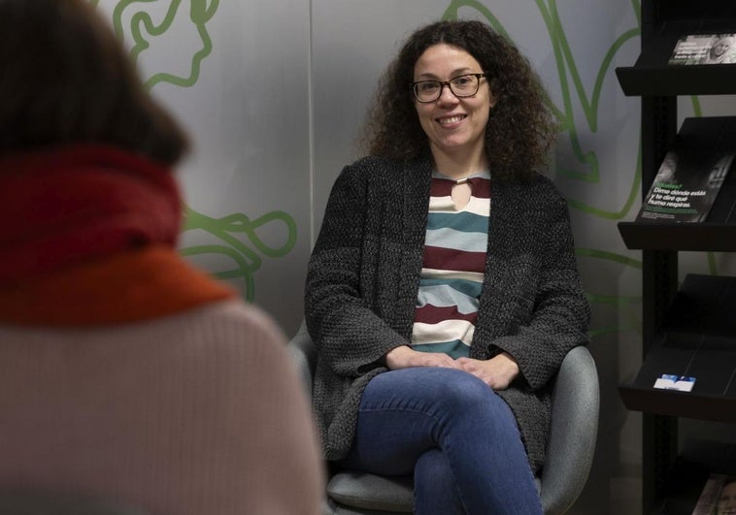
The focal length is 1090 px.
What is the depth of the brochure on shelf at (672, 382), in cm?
266.2
